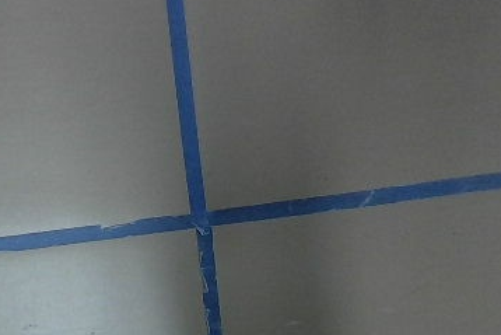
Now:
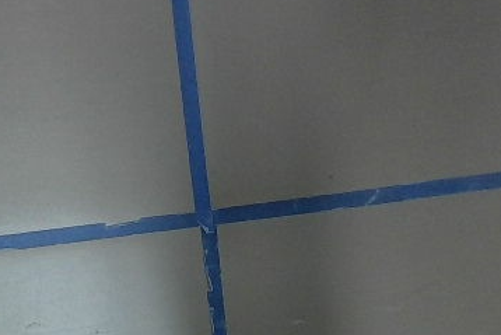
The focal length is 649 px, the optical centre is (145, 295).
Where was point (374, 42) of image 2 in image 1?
[368, 44]
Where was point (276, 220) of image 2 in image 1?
[271, 222]
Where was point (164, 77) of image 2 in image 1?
[159, 79]
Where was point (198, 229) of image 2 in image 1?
[193, 230]
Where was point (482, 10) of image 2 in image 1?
[475, 12]
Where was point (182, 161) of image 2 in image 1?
[177, 163]
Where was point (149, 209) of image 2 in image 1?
[144, 211]
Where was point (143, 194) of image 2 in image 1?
[139, 195]
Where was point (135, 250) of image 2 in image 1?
[130, 251]
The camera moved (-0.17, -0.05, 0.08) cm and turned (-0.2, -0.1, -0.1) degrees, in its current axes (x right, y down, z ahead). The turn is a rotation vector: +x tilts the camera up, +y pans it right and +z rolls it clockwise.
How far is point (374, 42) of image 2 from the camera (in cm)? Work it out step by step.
Match in image 1: (368, 44)
Lens distortion: small
With the camera's turn undone = (368, 44) rotated by (0.2, 0.1, 0.1) degrees = (370, 42)
Shift in x = 370 - 374 = -4 px, too small to triangulate
Depth by eye ≈ 38.4 cm
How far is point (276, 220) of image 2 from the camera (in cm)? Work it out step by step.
Match in image 1: (271, 222)
Lens distortion: small
With the camera's turn undone = (271, 222) rotated by (0.2, 0.1, 0.1) degrees = (272, 220)
Shift in x = 272 - 276 = -4 px, too small to triangulate
Depth by eye ≈ 40.7 cm
